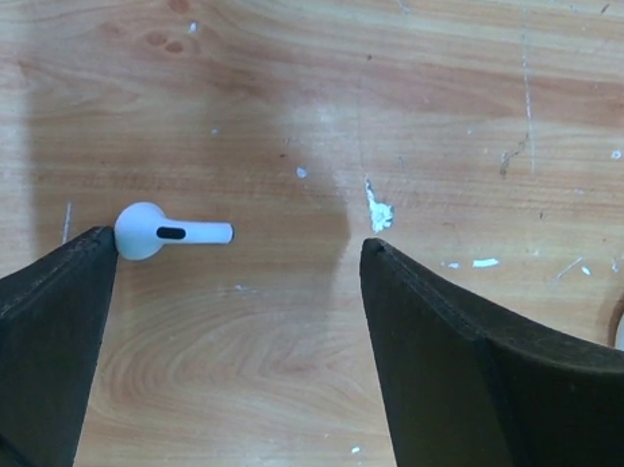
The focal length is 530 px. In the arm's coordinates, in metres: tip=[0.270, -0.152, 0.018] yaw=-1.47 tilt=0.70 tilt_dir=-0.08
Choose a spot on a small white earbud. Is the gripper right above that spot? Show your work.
Small white earbud: pixel (142, 230)
Spot straight below the gripper: (231, 241)
Error right in the picture: about -0.025 m
Error up in the picture: about 0.008 m
Picture right, in the arm's axes = (cos(yaw), sin(yaw)) = (cos(-1.47), sin(-1.47)) = (0.101, -0.995)
Picture up, in the arm's axes = (-sin(yaw), cos(yaw)) = (0.995, 0.101)
Move = error right * picture right + error up * picture up = -0.025 * (0.101, -0.995) + 0.008 * (0.995, 0.101) = (0.005, 0.026) m
New position = tip + move = (0.270, -0.152) + (0.005, 0.026) = (0.275, -0.126) m
Distance to move = sqrt(0.005^2 + 0.026^2) = 0.026 m
Lined up (within 0.02 m)? 0.026 >= 0.02, so no
